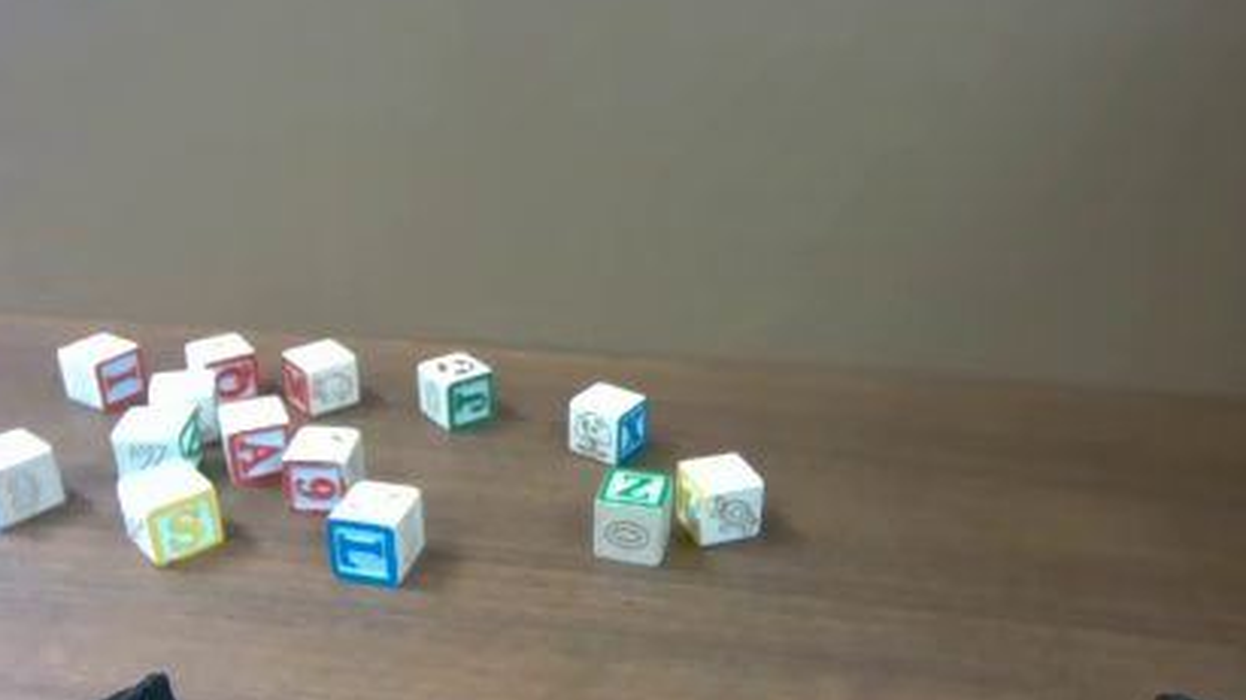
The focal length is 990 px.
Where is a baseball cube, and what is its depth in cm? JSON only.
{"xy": [720, 489], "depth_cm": 44.3}
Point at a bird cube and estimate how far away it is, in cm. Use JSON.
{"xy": [7, 477], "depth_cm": 42.9}
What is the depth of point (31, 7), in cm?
57.2
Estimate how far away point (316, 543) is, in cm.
43.6
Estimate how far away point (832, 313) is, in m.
0.628
